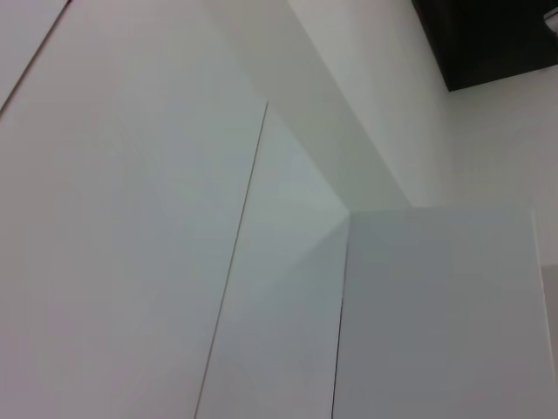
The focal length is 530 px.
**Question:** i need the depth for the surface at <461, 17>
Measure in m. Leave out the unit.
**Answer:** 2.591

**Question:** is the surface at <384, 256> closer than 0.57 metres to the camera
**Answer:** no

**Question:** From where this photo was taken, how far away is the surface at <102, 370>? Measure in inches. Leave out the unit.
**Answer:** 22.8

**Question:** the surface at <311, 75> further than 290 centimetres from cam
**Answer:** no

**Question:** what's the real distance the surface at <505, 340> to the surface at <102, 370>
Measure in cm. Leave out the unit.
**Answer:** 73.5

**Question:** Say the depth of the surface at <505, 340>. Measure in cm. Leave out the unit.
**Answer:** 98.4

